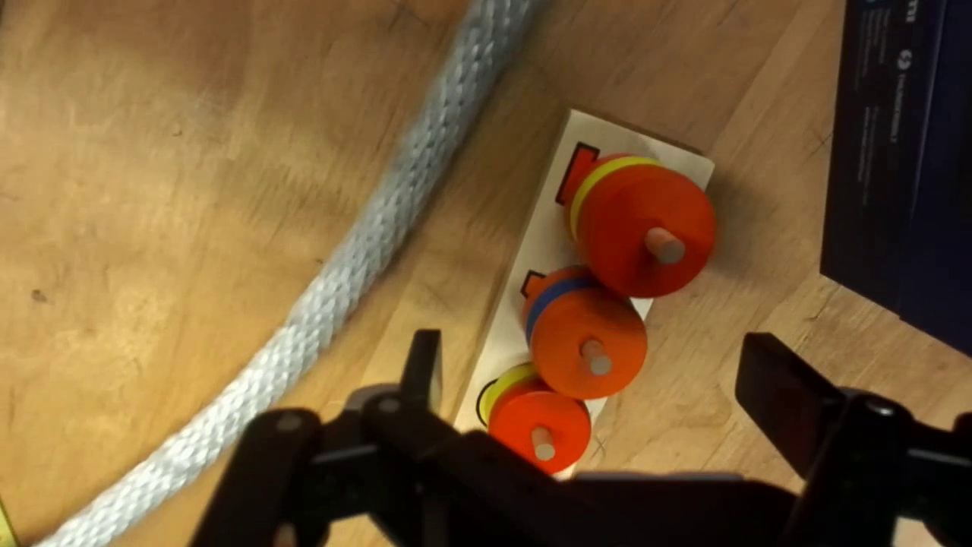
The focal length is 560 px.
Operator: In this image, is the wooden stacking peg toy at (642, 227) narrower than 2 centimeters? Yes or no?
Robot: No.
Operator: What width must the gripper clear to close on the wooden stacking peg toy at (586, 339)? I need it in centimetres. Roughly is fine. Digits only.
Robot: 4
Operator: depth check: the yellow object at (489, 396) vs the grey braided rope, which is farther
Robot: yellow object
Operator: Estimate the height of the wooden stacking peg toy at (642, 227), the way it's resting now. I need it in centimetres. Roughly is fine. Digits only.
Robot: 6
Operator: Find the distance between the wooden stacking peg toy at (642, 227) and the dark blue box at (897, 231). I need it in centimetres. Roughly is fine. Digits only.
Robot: 9
